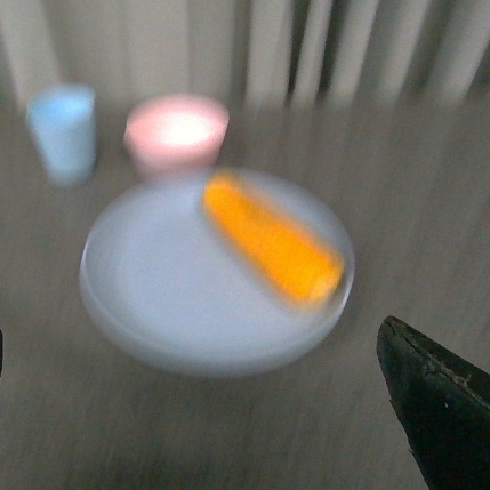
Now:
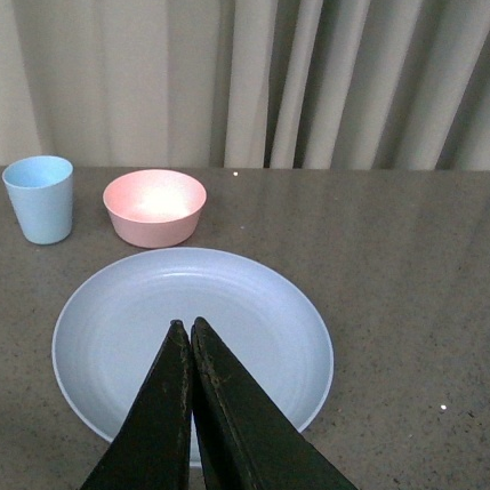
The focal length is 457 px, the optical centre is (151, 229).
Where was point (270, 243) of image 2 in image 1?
[291, 170]
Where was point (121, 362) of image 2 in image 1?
[147, 279]
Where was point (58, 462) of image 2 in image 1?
[93, 364]
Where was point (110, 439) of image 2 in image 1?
[139, 341]
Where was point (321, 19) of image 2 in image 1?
out of view
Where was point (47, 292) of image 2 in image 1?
[75, 220]
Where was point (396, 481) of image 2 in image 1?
hidden
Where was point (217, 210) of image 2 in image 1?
[239, 140]
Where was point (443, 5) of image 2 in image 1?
out of view
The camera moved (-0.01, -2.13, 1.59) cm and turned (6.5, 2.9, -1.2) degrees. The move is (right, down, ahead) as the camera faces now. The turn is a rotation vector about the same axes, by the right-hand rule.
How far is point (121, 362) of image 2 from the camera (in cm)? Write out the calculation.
Match in image 1: (147, 279)
Lens distortion: small
With the camera's turn undone = (147, 279) rotated by (-6.5, -2.9, 1.2) degrees = (122, 332)
Shift in y = 332 - 362 = -30 px
Pixels from centre = 332 - 229 = 103 px
Depth = (focal length * move down - pixels from centre * move ahead) / shift = (457 * (-2.13) - 103 * 1.59) / (-30) = (-973.41 - 163.77) / (-30) = -1137.18 / (-30) = 37.9 cm
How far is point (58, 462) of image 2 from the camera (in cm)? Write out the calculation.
Match in image 1: (93, 364)
Lens distortion: small
With the camera's turn undone = (93, 364) rotated by (-6.5, -2.9, 1.2) degrees = (63, 422)
Shift in y = 422 - 462 = -40 px
Pixels from centre = 422 - 229 = 193 px
Depth = (focal length * move down - pixels from centre * move ahead) / shift = (457 * (-2.13) - 193 * 1.59) / (-40) = (-973.41 - 306.87) / (-40) = -1280.28 / (-40) = 32.0 cm
